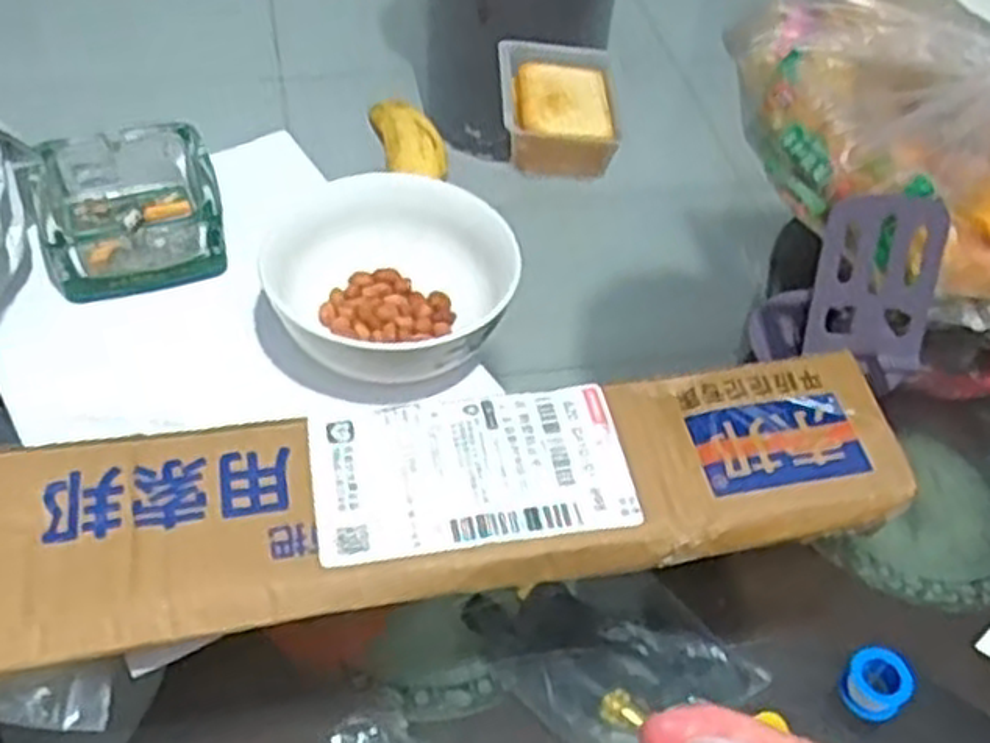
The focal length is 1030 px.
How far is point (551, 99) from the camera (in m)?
0.62
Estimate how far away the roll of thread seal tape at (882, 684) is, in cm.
41.8
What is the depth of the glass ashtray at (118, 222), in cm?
56.5
